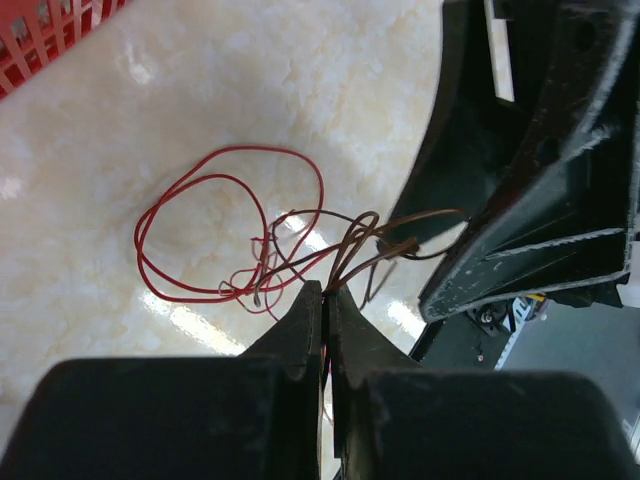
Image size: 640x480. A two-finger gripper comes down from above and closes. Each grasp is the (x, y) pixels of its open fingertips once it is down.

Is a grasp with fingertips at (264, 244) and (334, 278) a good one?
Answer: No

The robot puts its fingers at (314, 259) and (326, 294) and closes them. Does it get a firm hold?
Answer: No

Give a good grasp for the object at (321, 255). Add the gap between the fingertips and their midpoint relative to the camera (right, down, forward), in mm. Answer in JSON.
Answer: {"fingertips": [[266, 286], [333, 240]], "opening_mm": 82, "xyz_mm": [-23, 21, 379]}

